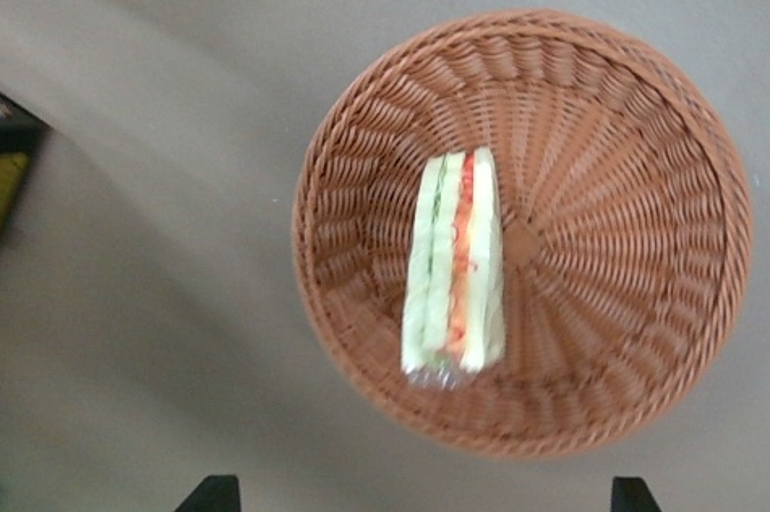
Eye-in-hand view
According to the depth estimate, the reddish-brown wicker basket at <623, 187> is 16.7in from the camera.
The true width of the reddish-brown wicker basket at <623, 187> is 11.4in.
